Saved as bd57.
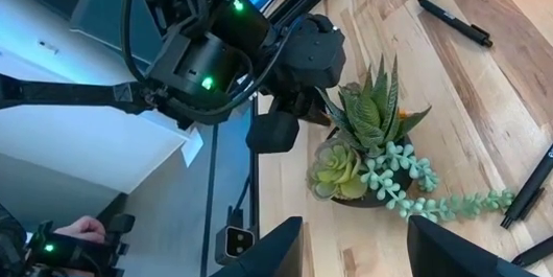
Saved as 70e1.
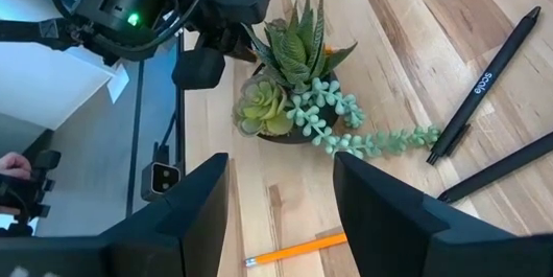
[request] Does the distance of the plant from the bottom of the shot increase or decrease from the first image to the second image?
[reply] Increase.
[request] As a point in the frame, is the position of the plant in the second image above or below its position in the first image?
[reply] Above.
